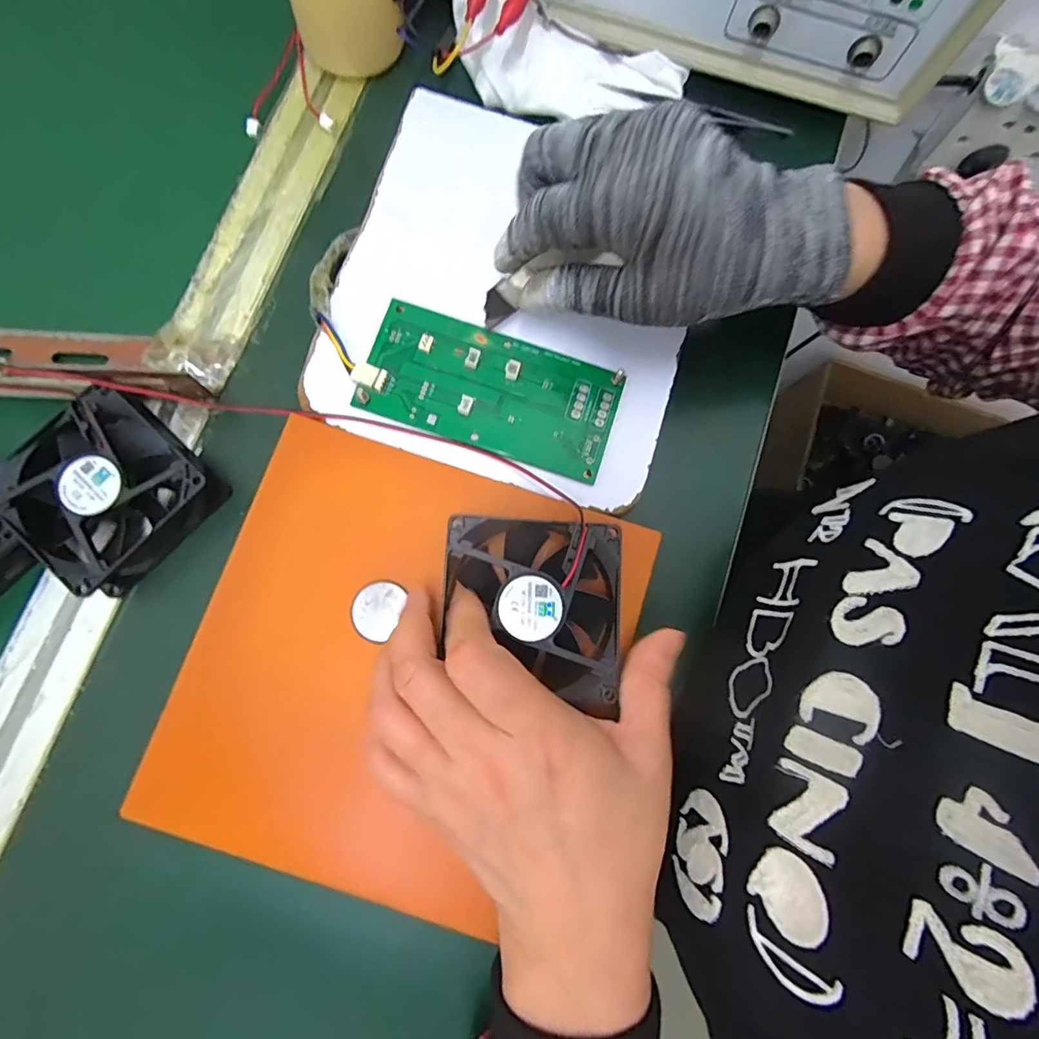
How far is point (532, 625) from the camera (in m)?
0.228
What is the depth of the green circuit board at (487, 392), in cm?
27.5
